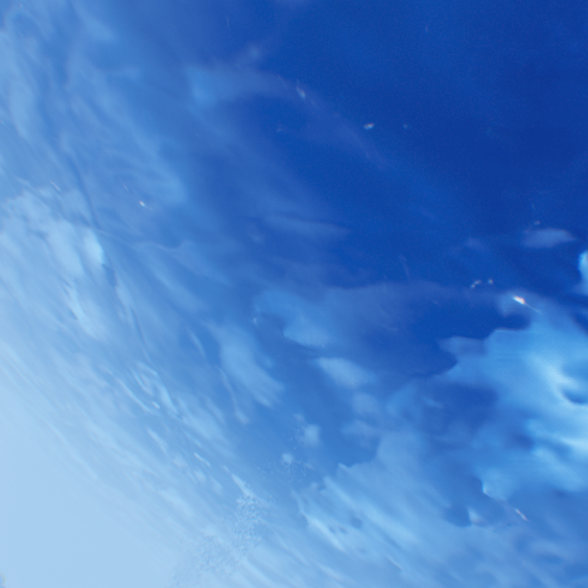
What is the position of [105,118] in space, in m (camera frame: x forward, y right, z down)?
(11.78, -4.61, -4.21)

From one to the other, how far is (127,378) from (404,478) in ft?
47.7

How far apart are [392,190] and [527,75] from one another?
2.61m

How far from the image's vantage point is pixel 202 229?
11989mm

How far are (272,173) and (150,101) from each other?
3.32 metres

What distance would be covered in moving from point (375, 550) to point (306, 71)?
1697cm

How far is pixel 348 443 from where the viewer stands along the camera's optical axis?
1371 cm

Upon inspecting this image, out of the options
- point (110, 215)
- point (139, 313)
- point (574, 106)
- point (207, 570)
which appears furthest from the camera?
point (207, 570)

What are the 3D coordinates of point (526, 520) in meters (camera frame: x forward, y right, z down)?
(10.90, 5.99, 5.86)

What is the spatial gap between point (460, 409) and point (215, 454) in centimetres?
1431

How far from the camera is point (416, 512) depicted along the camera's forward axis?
13706mm

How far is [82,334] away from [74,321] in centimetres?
76

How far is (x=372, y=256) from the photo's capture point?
30.4ft

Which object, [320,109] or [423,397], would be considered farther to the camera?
[423,397]

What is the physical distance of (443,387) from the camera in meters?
10.1

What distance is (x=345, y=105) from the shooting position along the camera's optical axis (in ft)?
26.0

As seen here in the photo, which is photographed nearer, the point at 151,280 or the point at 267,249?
the point at 267,249

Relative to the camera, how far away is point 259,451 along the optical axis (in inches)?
708

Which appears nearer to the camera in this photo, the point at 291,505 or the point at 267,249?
the point at 267,249

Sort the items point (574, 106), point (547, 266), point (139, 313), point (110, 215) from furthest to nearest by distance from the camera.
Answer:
point (139, 313), point (110, 215), point (547, 266), point (574, 106)

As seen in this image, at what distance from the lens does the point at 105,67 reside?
35.4 ft

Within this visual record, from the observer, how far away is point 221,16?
8417mm

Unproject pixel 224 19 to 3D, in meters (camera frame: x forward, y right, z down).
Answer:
(8.41, -1.19, -4.64)
